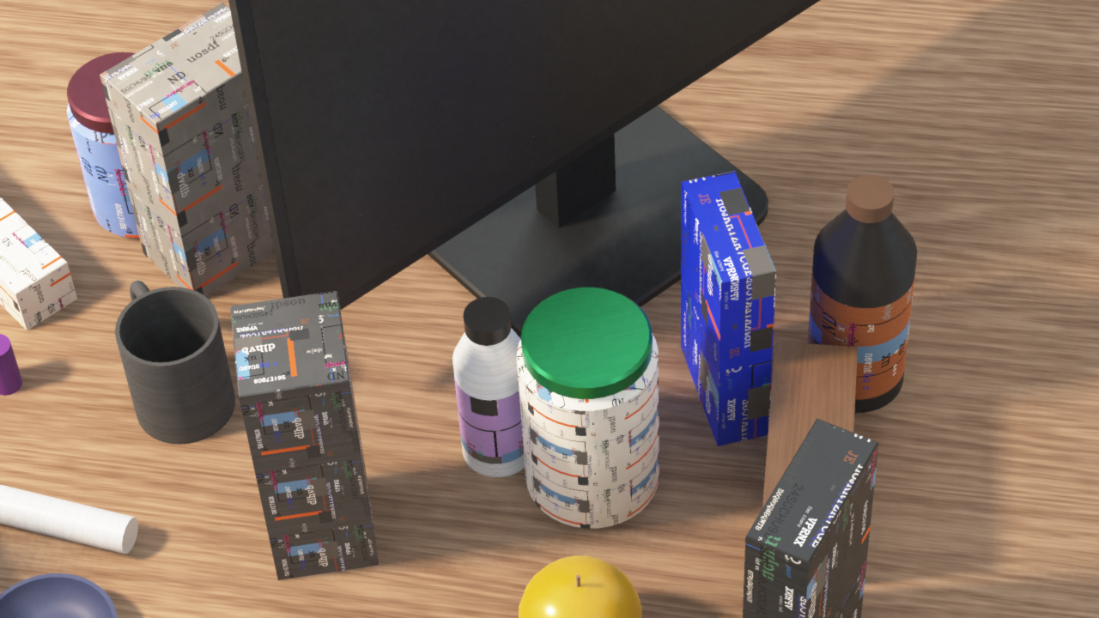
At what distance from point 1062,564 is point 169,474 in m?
0.596

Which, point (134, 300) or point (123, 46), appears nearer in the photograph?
point (134, 300)

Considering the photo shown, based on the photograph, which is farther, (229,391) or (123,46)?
(123,46)

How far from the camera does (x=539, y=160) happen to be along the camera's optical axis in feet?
5.676

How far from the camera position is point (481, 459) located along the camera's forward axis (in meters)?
1.674

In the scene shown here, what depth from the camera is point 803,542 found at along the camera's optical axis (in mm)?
1413

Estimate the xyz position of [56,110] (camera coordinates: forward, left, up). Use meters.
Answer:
(1.929, 0.380, 0.153)

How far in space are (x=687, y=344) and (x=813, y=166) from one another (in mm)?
214

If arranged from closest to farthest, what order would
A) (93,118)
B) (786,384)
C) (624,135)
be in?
(786,384), (93,118), (624,135)

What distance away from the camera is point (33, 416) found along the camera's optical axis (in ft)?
5.690

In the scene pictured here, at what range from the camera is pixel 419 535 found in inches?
65.23

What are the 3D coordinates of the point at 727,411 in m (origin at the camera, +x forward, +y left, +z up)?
(1.667, -0.118, -0.068)

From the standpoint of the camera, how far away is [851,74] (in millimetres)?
1921

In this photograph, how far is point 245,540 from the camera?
1.660 meters

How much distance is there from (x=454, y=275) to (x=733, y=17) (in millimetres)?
272

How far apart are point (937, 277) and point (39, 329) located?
0.641 metres

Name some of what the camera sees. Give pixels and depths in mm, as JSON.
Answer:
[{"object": "bottle", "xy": [488, 390], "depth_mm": 1613}]

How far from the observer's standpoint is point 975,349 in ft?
5.710
